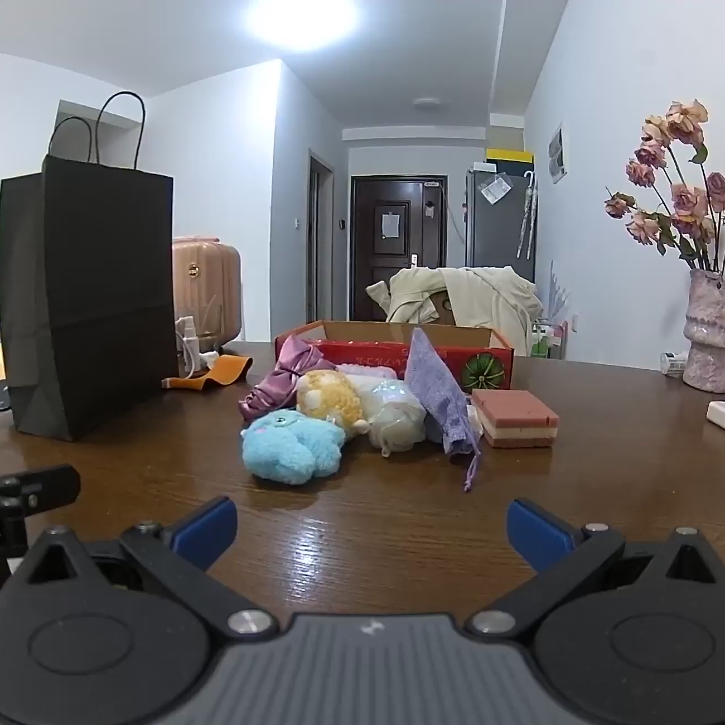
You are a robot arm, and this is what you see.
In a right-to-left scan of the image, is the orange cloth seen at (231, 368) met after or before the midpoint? after
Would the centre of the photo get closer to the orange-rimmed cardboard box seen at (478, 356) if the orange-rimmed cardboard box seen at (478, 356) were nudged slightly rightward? no
